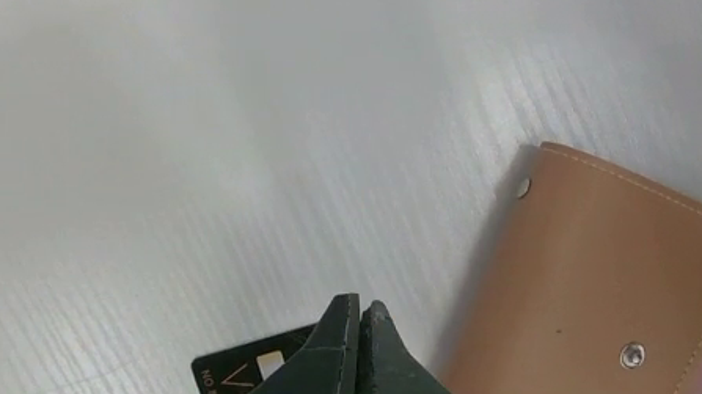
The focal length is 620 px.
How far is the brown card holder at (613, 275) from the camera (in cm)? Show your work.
Physical size ≈ 7.2 cm
Edges: (489, 267), (698, 360)
Apparent size = √((698 - 489)² + (360 - 267)²) = 229 px
Depth = focal length · physical size / apparent size = 620 · 7.2 / 229 = 19.5 cm
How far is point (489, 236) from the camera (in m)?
0.202
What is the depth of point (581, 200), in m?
0.187
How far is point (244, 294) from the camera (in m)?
0.201
